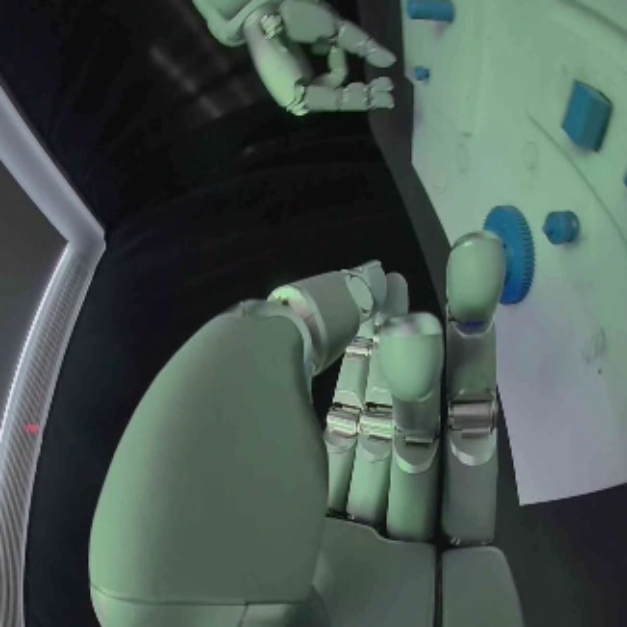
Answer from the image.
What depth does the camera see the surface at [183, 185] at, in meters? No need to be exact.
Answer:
1.24 meters
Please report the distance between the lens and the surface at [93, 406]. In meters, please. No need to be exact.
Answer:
0.69 meters
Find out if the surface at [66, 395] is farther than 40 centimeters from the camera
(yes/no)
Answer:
yes
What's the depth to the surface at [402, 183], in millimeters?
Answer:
448 millimeters
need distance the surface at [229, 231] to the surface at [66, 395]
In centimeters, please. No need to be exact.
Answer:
88 centimeters
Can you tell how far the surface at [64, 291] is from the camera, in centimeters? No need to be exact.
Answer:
96 centimeters
